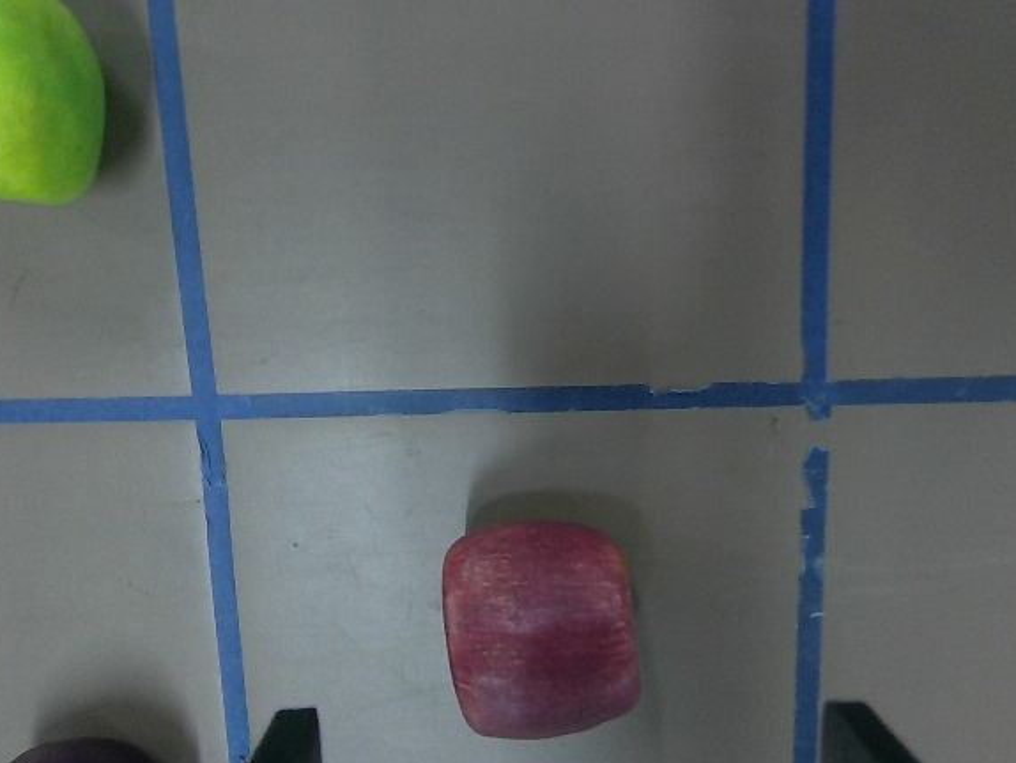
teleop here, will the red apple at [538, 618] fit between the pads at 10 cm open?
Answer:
yes
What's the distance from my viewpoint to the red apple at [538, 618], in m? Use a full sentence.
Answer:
The camera is separated from the red apple at [538, 618] by 0.270 m.
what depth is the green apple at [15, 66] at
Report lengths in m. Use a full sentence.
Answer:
The camera sees the green apple at [15, 66] at a depth of 0.252 m.
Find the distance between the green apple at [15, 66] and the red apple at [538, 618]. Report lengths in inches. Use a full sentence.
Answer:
The distance separating the green apple at [15, 66] and the red apple at [538, 618] is roughly 9.4 in.
